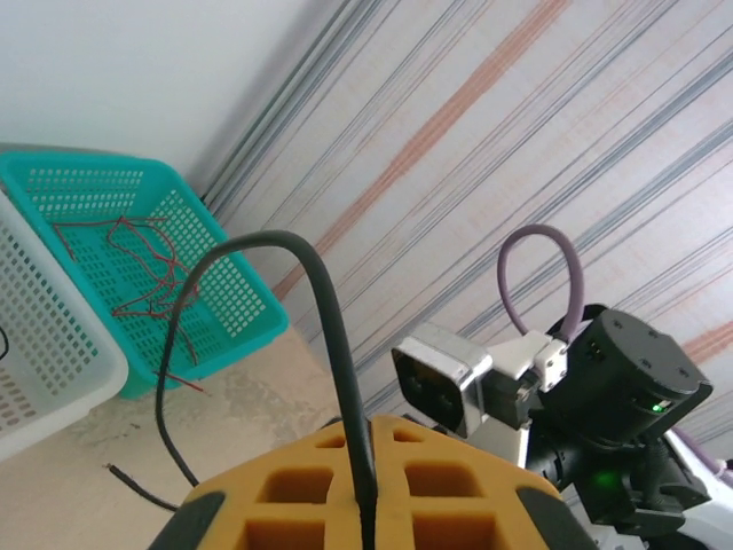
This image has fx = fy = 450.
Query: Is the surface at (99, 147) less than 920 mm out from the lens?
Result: yes
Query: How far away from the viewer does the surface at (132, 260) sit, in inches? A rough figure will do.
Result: 27
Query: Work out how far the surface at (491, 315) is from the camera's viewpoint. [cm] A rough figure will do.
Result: 77
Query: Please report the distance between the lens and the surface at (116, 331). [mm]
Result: 469
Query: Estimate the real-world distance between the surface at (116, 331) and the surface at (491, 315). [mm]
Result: 572
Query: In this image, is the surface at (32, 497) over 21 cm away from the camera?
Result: yes
